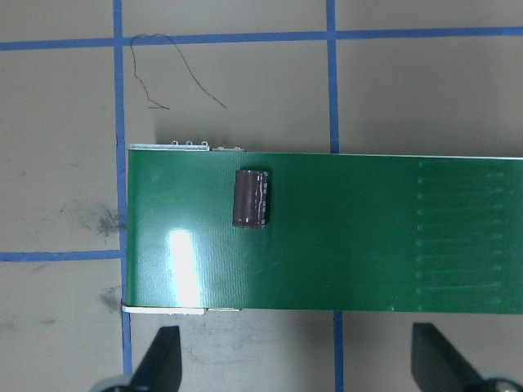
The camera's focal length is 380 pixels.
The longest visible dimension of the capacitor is 0.054m.
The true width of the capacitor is 0.030m.
